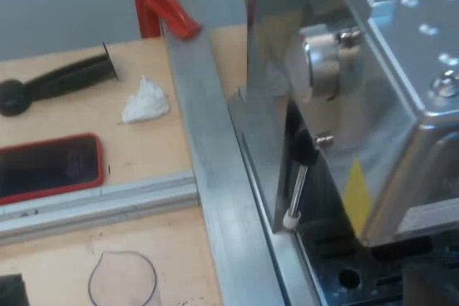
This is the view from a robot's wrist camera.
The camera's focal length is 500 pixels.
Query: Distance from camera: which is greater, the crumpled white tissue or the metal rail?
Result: the crumpled white tissue
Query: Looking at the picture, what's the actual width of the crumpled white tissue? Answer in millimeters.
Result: 43 mm
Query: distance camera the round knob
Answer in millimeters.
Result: 250 mm
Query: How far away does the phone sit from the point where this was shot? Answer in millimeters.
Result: 565 mm
